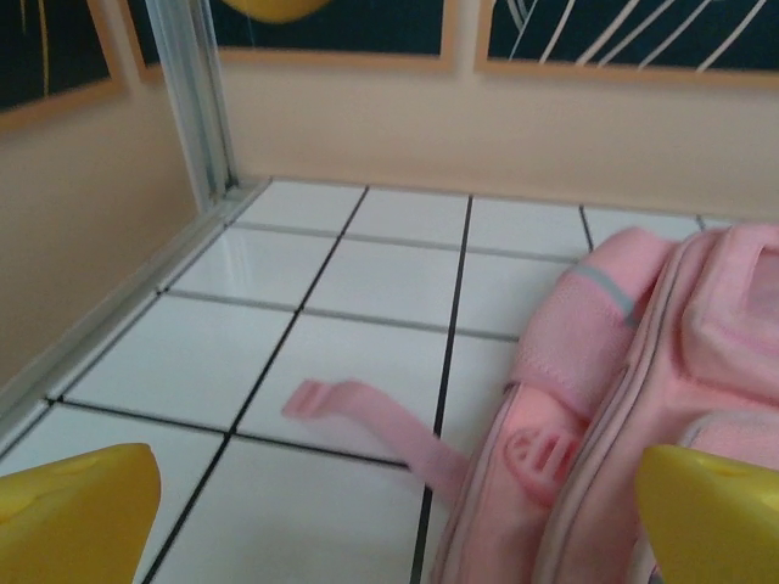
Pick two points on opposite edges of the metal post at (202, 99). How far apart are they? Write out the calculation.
True span ≈ 5.2 cm
Opposite edges: (172, 107), (222, 94)
Span in pixels = √((222 − 172)² + (107 − 94)²) = 52 px
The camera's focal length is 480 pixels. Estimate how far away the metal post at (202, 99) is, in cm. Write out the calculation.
Distance from the camera = focal length × true span ÷ span in pixels = 480 × 5.2 ÷ 52 = 48.0 cm
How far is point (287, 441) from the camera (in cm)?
23.2
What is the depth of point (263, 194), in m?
0.457
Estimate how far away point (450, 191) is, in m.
0.466
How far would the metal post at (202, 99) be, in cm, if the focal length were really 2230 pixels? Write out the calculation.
Distance from the camera = focal length × true span ÷ span in pixels = 2230 × 5.2 ÷ 52 = 223.0 cm
